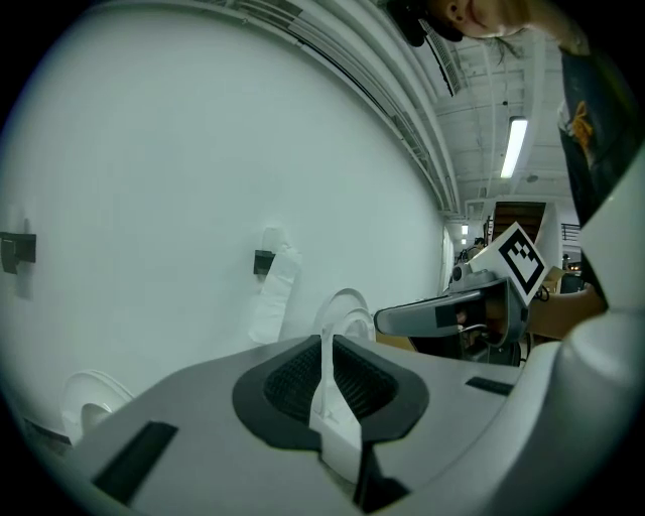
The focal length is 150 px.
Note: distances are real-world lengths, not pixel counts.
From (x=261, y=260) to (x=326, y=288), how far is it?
418mm

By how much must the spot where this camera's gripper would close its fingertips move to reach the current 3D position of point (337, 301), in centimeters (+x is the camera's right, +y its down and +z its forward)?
(5.0, 14.5, 57.0)

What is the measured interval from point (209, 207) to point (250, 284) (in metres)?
0.335

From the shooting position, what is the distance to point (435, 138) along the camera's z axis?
125.0 centimetres

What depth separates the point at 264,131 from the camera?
544mm

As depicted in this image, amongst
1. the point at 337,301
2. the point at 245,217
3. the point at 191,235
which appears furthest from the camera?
the point at 337,301

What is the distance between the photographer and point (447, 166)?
1.583m

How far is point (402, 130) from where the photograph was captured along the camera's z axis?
4.435 ft

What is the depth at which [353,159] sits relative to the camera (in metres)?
0.943

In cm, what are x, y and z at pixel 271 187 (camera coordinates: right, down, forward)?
(-22.9, -30.6, 60.5)

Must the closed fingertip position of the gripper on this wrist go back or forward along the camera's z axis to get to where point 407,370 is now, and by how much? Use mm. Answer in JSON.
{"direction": "back", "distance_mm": 54}

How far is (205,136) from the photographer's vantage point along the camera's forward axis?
0.395 meters

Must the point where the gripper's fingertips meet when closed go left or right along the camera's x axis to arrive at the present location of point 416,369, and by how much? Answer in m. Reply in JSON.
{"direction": "right", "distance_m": 0.035}

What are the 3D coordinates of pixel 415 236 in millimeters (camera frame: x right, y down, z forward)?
(1210, -296, 1836)

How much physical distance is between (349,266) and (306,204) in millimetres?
470

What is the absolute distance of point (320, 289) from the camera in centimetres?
82.2

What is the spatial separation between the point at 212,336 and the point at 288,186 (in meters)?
0.713

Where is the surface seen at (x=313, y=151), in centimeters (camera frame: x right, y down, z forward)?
(-5.8, -58.5, 73.0)

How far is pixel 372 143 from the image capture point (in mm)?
1107

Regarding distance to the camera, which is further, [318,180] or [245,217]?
[318,180]

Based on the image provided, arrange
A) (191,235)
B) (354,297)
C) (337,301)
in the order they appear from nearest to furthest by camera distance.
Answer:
(191,235) → (337,301) → (354,297)

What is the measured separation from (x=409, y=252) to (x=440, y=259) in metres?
2.647

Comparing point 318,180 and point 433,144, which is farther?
point 433,144

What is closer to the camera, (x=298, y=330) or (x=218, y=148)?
(x=218, y=148)

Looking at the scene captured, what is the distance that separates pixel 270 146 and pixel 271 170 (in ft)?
0.400

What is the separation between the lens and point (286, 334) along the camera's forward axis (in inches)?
27.19

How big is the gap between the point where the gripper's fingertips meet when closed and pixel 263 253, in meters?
0.496
